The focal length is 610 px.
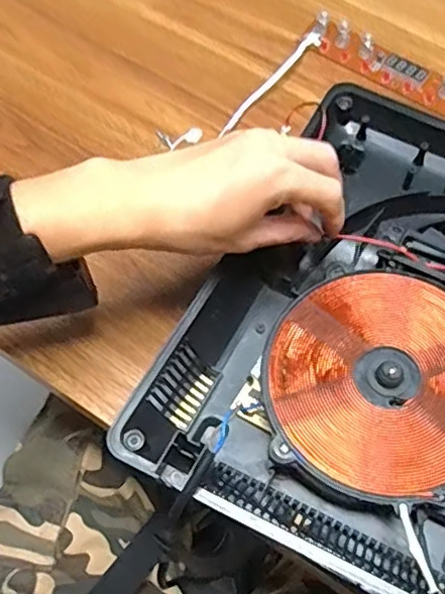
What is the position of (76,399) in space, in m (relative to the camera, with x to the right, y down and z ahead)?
(-0.104, 0.077, 0.446)

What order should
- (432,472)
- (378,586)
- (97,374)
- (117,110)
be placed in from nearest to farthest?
(378,586), (432,472), (97,374), (117,110)

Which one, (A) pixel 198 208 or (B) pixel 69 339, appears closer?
(A) pixel 198 208

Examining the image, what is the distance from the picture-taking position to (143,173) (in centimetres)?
37.3

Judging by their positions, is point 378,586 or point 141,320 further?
point 141,320

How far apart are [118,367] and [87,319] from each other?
0.153ft

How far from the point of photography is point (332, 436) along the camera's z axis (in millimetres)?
364

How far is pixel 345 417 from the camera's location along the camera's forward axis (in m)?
0.37

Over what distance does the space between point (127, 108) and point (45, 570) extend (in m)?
0.42

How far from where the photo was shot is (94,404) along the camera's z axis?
0.45 meters

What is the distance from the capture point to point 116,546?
54.7 centimetres

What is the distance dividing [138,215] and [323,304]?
0.439ft

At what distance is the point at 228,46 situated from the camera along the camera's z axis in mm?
624

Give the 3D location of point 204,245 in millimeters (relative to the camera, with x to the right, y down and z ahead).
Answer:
(-10, -28, 379)

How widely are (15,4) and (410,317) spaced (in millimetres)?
487

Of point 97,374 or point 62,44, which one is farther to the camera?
point 62,44

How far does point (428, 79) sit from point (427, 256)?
22.3cm

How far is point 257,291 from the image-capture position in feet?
1.50

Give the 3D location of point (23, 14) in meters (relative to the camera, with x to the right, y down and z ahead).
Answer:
(-0.183, -0.258, 0.638)

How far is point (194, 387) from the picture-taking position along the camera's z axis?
43.6 cm

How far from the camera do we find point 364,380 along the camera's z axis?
384 millimetres

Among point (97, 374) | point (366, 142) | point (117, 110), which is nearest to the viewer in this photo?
point (97, 374)

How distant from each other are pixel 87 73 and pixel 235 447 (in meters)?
0.39
